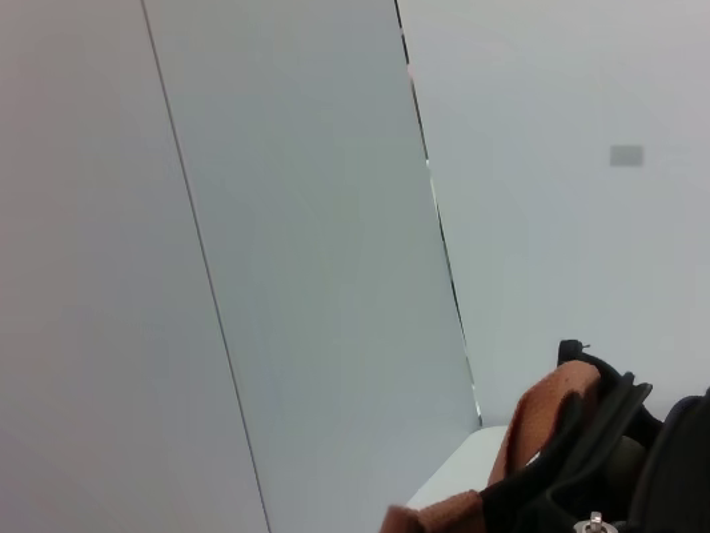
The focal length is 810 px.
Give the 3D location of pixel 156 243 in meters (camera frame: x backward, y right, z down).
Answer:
(-0.509, -0.125, -0.015)

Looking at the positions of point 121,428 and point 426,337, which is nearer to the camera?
point 121,428

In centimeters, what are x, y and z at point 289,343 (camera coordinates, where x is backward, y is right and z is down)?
(-62.0, -5.0, 5.9)

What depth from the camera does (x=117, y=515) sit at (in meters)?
0.452

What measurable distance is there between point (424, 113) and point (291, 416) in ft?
1.324

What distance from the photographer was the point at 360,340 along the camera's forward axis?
28.06 inches

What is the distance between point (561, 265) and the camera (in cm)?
84.3

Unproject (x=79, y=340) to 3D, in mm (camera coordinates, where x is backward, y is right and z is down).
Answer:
(-447, -153, 41)

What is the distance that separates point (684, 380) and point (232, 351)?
0.482 metres

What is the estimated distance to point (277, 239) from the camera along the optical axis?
0.625 m

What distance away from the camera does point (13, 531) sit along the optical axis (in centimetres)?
39.4

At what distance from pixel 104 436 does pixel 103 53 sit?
0.229 meters

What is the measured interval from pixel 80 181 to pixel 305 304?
0.231m

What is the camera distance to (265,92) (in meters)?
0.637

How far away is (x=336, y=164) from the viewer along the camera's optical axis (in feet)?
2.351

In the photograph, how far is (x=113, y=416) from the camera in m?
0.460

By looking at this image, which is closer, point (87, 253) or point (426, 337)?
point (87, 253)

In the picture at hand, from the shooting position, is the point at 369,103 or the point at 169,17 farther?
the point at 369,103

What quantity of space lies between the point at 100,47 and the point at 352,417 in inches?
14.08

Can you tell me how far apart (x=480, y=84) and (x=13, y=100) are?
522 mm

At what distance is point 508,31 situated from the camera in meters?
0.819
